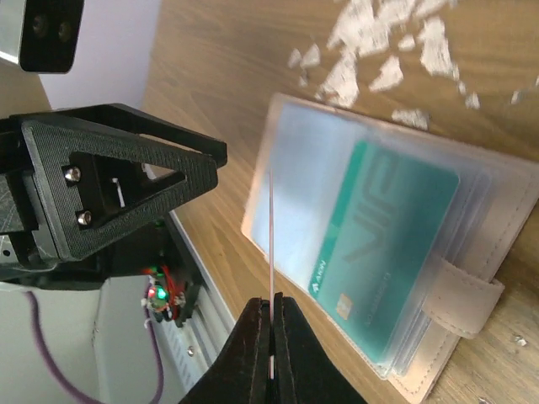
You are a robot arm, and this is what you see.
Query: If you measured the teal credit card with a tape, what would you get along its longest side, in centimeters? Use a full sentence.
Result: In real life, the teal credit card is about 9 cm long.
